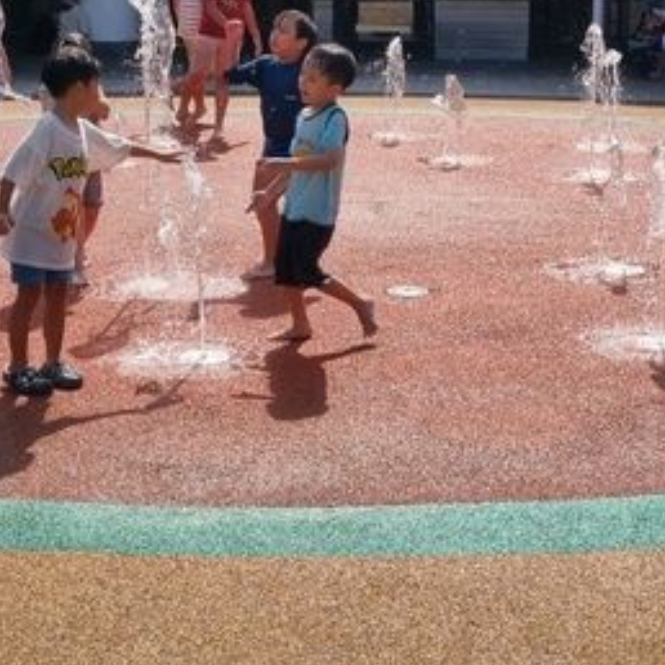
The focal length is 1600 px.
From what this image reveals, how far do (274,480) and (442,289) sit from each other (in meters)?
3.23

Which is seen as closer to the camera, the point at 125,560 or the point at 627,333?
the point at 125,560

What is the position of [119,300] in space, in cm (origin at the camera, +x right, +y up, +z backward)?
(-119, 18, -903)

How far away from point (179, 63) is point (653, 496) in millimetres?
17742

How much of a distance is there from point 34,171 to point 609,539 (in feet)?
9.59

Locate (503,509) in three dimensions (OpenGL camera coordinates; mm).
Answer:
(633, -648, -5924)

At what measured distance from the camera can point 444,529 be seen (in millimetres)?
5730

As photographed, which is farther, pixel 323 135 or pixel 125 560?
pixel 323 135

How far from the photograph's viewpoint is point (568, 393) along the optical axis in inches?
288

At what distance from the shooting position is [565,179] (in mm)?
13221

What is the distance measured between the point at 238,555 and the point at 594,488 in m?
1.48

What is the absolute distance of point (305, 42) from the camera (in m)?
8.54

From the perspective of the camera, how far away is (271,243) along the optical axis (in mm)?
9489

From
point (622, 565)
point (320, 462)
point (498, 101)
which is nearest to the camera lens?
point (622, 565)

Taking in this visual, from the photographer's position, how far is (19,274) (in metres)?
6.98

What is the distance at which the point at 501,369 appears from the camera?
7665 millimetres

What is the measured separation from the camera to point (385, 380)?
7.55 m

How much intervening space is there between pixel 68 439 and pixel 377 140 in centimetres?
908

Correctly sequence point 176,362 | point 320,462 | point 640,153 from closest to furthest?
point 320,462 → point 176,362 → point 640,153

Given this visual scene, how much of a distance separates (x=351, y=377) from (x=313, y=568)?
2276mm

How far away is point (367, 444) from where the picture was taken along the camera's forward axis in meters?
6.66

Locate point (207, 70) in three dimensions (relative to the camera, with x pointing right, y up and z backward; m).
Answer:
(-1.17, 2.46, -15.00)

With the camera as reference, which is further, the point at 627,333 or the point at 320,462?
the point at 627,333
